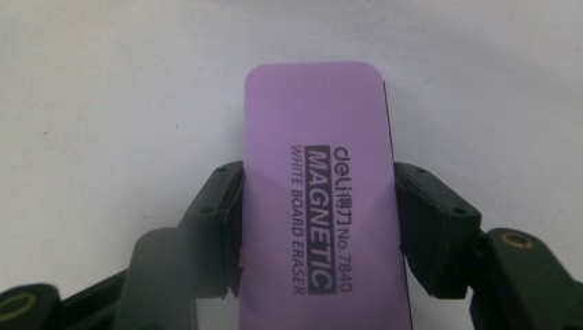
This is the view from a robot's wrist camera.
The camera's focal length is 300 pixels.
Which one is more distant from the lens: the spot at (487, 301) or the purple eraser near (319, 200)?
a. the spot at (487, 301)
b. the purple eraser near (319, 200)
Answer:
b
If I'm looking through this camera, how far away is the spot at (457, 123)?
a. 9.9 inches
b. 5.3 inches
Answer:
b
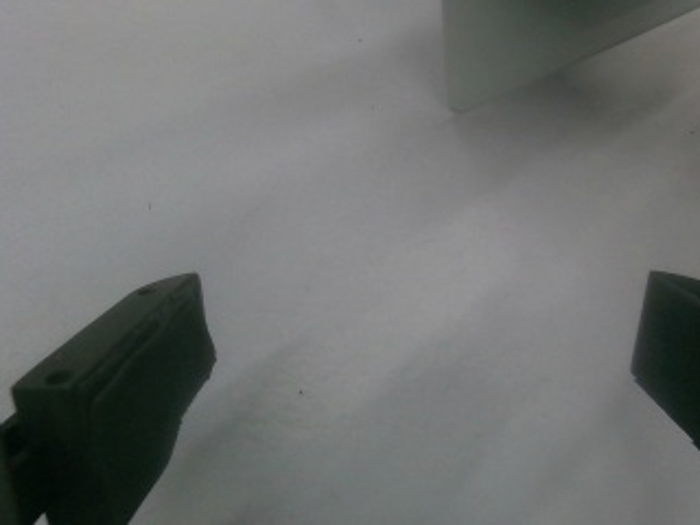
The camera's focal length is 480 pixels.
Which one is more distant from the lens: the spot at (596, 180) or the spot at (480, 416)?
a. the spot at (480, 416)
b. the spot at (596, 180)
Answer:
b
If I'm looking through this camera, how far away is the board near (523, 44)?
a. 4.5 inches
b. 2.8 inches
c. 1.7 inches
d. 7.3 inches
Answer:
d
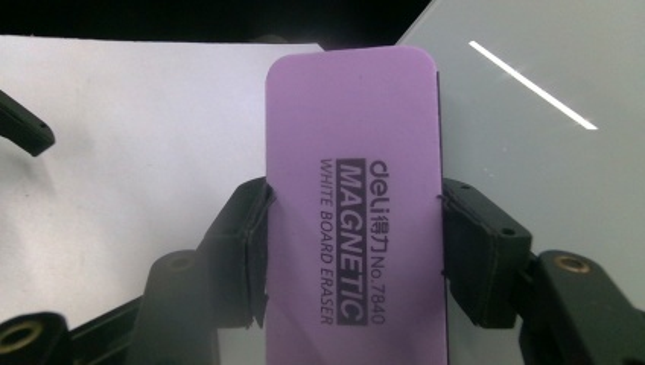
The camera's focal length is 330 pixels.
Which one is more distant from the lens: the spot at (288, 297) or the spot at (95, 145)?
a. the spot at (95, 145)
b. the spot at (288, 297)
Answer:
a
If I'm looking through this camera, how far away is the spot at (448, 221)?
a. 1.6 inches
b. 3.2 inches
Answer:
b
